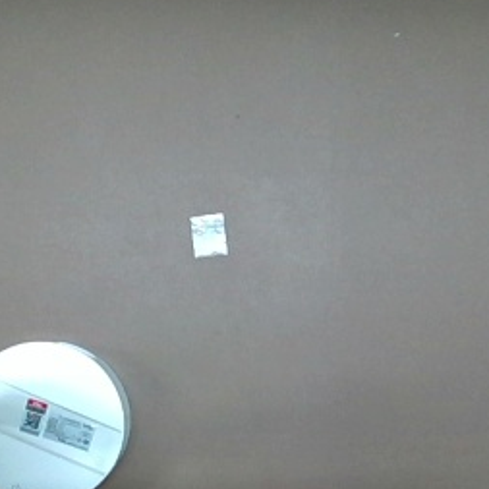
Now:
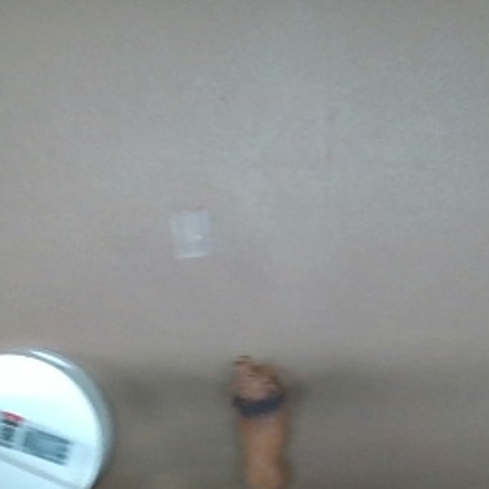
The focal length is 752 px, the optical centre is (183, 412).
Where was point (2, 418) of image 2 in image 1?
[28, 405]
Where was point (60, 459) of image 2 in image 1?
[83, 444]
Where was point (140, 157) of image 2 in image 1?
[162, 166]
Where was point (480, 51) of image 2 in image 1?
[461, 81]
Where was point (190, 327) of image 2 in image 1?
[207, 322]
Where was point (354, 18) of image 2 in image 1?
[353, 50]
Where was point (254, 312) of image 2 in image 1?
[266, 307]
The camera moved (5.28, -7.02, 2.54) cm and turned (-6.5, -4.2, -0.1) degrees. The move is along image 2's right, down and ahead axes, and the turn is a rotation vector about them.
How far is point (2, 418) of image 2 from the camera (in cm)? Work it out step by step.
Same point in image 1: (28, 405)
Lens distortion: small
Without the rotation = (28, 405) rotated by (6.5, 4.2, 0.1) degrees = (84, 320)
Parallax in y = 320 - 418 = -98 px
Pixels from centre = 320 - 412 = -92 px
Depth = (focal length · move down - pixels from centre · move ahead) / parallax = (752 · (-7.02) - (-92) · 2.54) / (-98) = (-5279.04 - (-233.68)) / (-98) = -5045.36 / (-98) = 51.5 cm
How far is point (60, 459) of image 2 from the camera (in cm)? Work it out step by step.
Same point in image 1: (83, 444)
Lens distortion: small
Without the rotation = (83, 444) rotated by (6.5, 4.2, 0.1) degrees = (139, 358)
Parallax in y = 358 - 459 = -101 px
Pixels from centre = 358 - 412 = -54 px
Depth = (focal length · move down - pixels from centre · move ahead) / parallax = (752 · (-7.02) - (-54) · 2.54) / (-101) = (-5279.04 - (-137.16)) / (-101) = -5141.88 / (-101) = 50.9 cm
